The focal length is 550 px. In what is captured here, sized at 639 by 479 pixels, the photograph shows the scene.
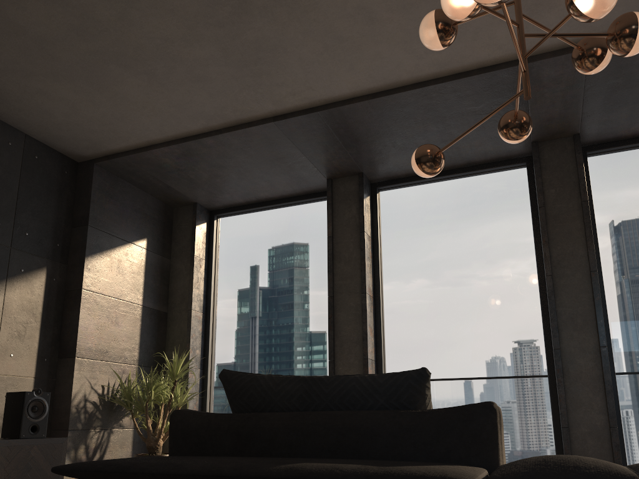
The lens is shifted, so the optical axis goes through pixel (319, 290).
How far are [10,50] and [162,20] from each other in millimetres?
1115

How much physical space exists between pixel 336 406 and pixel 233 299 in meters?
4.83

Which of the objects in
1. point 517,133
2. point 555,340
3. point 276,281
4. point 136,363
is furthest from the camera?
point 276,281

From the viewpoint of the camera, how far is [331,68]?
12.6 ft

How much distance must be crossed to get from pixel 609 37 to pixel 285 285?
12.5ft

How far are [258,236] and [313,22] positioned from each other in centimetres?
288

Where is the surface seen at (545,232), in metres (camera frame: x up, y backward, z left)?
(0.48, -4.57, -1.88)

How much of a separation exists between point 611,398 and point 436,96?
8.56 feet

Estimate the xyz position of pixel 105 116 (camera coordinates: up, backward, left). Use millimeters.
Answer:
(1397, -4429, 1723)

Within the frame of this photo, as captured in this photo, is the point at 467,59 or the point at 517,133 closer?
the point at 517,133

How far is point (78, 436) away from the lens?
4653 millimetres

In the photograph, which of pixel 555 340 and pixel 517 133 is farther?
pixel 555 340

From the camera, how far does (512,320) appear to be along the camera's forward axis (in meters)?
4.81

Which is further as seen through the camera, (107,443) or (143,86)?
(107,443)

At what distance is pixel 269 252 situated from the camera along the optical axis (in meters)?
5.91

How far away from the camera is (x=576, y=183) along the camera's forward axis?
4591 mm

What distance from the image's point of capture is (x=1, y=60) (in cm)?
374

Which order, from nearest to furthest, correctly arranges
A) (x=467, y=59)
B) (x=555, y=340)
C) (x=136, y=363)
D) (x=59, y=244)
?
(x=467, y=59) < (x=555, y=340) < (x=59, y=244) < (x=136, y=363)

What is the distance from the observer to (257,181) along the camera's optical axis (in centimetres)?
554

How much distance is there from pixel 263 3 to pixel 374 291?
9.20ft

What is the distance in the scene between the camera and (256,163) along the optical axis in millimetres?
5141

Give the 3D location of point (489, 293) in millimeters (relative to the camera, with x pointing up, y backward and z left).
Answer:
(-31, -4934, -1523)

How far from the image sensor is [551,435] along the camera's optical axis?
4.50 meters
